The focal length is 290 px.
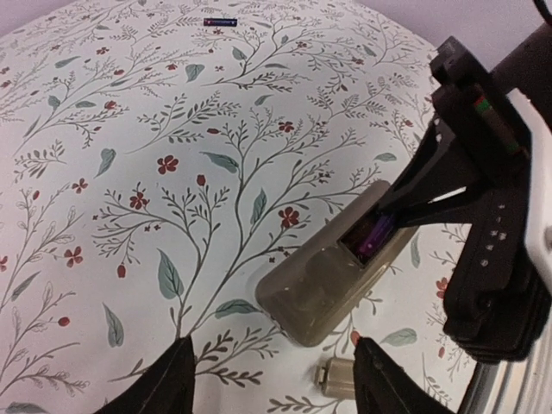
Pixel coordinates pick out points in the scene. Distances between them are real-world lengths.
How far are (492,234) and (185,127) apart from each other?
0.718 ft

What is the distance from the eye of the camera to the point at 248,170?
0.705ft

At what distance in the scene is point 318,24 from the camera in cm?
38.4

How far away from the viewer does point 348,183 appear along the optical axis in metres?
0.227

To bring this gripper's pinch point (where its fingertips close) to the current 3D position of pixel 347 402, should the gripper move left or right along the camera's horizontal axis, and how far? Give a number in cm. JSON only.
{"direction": "right", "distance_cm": 4.2}

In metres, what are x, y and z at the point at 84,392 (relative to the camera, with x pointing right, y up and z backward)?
(-0.106, -0.105, -0.117)

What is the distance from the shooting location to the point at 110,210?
17.7cm

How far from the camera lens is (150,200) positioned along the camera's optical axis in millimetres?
187

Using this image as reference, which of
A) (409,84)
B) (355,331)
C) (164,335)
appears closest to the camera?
(164,335)

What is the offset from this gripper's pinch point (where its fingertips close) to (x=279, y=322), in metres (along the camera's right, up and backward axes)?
(0.003, -0.012, -0.056)

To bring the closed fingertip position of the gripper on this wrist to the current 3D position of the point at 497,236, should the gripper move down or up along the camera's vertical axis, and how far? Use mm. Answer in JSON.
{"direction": "up", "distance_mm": 42}

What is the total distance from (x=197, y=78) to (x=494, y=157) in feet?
0.837

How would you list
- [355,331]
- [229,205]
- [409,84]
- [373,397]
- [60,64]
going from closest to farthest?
[373,397]
[355,331]
[229,205]
[60,64]
[409,84]

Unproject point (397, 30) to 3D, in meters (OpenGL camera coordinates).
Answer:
(0.230, 0.322, -0.453)

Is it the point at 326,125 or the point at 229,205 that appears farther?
the point at 326,125

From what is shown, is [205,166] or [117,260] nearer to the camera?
[117,260]

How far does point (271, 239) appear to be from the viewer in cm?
18.9

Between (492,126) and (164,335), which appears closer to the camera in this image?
(492,126)

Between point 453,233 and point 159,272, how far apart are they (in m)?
0.231

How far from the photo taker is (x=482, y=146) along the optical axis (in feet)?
0.323

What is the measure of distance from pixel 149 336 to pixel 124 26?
0.369m

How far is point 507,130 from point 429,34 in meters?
0.558

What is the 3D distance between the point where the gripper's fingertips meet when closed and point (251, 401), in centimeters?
7.1

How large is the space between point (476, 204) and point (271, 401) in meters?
0.148

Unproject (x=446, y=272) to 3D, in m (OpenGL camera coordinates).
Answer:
(0.135, -0.055, -0.200)

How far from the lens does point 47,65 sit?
0.806 feet

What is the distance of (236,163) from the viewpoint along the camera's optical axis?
216mm
